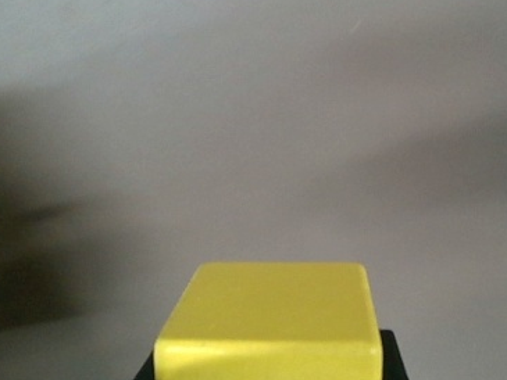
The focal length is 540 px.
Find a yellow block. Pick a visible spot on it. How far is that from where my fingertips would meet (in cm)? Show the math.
Where the fingertips would meet: pixel (283, 359), depth ≈ 16.4 cm
Yellow block: pixel (270, 357), depth ≈ 11.5 cm
Ahead = object depth − fingertip depth = 11.5 − 16.4 = -4.9 cm
Right of the fingertips ≈ 0.0 cm
Down from the fingertips ≈ -1.8 cm
Distance = √(ahead² + right² + down²) = √((-4.9)² + 0.0² + (-1.8)²) = 5.2 cm
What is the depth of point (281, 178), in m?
0.379
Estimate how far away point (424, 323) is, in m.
0.418
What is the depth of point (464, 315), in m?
0.415
